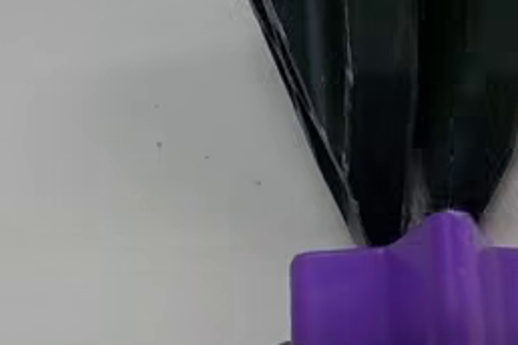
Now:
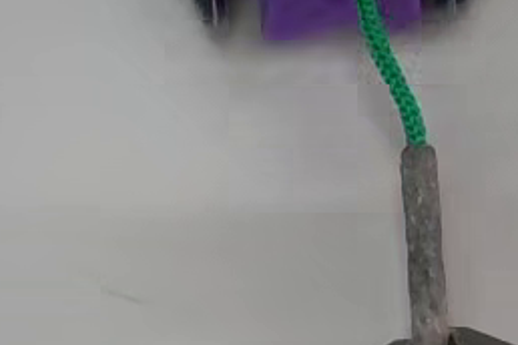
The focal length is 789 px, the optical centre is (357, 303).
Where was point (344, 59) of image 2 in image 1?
out of view
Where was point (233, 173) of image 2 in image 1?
out of view
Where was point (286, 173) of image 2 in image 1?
out of view
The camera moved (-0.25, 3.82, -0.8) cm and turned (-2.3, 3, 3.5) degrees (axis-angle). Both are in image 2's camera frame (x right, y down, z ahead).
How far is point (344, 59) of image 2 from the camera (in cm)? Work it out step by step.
Match in image 1: out of view, so can't triangulate
Depth by eye ≈ 11.0 cm
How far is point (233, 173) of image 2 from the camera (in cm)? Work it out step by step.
Match in image 1: out of view, so can't triangulate
Depth by eye ≈ 10.5 cm
